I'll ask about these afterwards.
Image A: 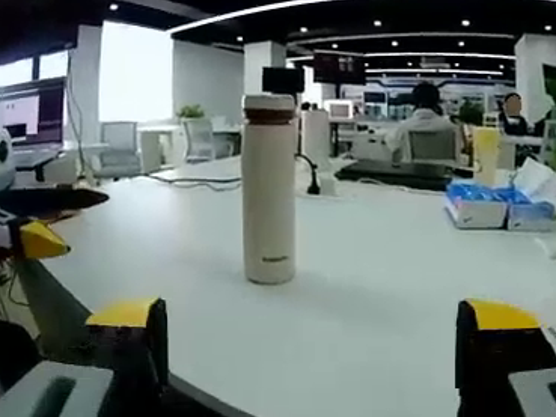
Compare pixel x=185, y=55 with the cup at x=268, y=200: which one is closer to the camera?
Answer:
The cup at x=268, y=200.
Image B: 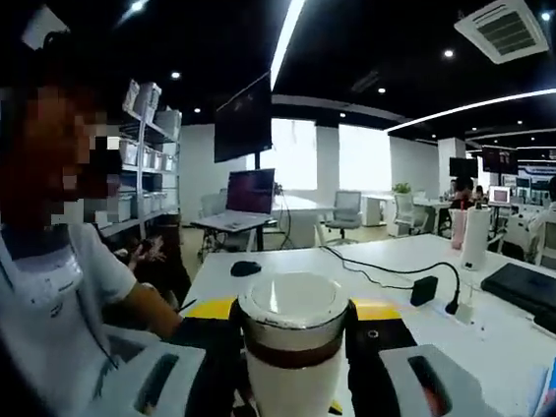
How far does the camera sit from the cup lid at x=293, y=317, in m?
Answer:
0.082 m.
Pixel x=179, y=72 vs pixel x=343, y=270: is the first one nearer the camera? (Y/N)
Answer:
N.
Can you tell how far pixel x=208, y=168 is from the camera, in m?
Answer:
4.588 m.
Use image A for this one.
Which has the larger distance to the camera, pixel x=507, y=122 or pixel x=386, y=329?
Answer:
Pixel x=507, y=122.
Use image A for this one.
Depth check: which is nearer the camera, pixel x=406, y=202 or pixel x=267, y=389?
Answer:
Pixel x=267, y=389.
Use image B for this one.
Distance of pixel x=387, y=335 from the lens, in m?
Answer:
0.065 m.
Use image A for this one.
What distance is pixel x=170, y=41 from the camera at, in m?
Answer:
5.436 m.
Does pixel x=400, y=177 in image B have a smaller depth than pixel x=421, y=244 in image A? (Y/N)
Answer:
N.
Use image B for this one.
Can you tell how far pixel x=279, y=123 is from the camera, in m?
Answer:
4.662 m.
